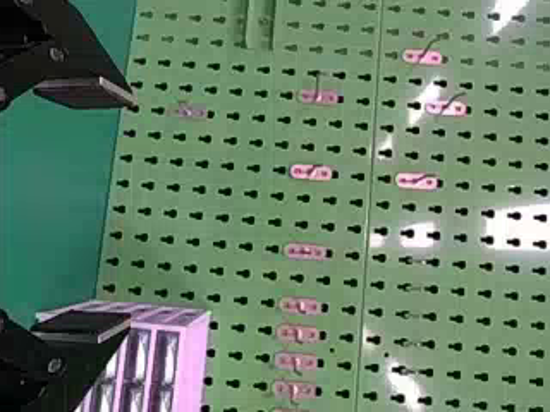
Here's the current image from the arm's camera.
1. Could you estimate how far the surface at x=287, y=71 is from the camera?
75.3 cm
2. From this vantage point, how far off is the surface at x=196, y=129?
73.3 cm
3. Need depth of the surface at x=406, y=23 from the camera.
72.6 cm
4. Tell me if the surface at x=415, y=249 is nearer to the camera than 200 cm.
yes
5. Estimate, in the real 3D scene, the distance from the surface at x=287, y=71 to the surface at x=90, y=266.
53.1 cm
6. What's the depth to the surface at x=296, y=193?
70.5 cm
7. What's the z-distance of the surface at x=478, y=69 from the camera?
70.7 cm
